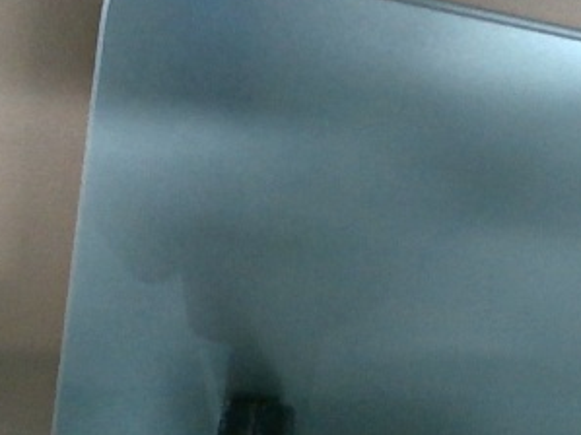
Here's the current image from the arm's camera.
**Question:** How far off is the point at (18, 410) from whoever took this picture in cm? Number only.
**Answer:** 17.0

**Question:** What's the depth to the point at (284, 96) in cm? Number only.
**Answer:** 14.0

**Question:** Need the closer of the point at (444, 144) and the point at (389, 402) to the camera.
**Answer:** point at (444, 144)

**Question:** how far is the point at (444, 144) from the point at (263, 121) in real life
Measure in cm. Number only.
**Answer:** 3.6

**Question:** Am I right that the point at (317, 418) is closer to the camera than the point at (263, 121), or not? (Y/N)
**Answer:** N

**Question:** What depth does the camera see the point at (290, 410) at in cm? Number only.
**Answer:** 16.0

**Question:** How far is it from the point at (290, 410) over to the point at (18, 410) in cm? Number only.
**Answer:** 6.1

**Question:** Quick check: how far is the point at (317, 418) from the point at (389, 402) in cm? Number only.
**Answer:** 1.7

